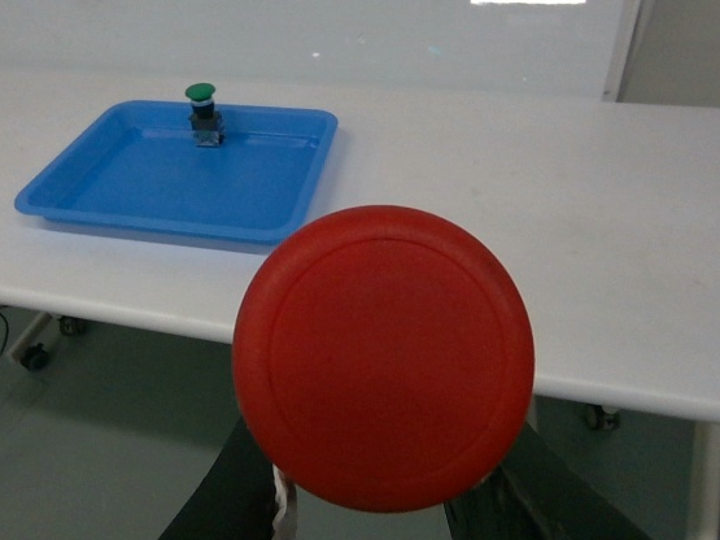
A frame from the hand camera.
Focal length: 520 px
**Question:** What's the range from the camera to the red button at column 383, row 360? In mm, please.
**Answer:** 63 mm

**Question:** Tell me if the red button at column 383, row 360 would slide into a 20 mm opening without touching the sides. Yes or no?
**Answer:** No

